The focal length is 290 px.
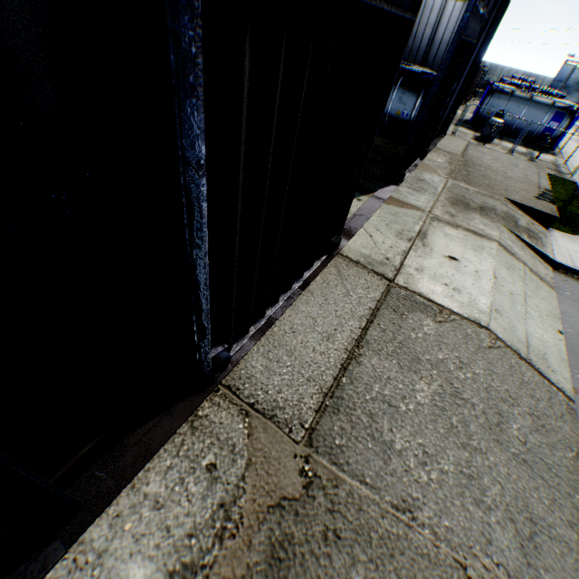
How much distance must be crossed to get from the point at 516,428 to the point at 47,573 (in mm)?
6476

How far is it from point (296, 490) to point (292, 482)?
0.10 meters

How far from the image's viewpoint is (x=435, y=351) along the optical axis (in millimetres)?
5566

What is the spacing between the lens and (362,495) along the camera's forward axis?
3.67 metres

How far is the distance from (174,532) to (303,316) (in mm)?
3605

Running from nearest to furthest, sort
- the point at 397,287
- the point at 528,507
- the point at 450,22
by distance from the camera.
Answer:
the point at 528,507 < the point at 397,287 < the point at 450,22

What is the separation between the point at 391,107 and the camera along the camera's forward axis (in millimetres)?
15602

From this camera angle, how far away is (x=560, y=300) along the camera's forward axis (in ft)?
28.7

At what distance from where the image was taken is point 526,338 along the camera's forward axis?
6.73m

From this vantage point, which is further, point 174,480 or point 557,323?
point 557,323

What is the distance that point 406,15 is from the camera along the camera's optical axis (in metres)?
4.06

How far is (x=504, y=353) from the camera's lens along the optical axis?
602 cm

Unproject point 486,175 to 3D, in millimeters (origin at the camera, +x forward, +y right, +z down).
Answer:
(14086, 9574, -5568)

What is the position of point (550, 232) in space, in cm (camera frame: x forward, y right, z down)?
(1173, 1057, -229)

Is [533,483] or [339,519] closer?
[339,519]

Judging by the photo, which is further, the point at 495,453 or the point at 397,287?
the point at 397,287

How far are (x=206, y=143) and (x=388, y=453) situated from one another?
4.40 m

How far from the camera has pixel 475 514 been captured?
3.74 m

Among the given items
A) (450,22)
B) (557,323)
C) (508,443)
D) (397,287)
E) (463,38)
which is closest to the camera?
(508,443)

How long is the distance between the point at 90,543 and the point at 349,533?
2774mm

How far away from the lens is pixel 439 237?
8.81 metres

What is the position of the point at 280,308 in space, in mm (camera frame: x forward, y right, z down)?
(5590, -183, 376)

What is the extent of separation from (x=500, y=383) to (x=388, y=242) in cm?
427
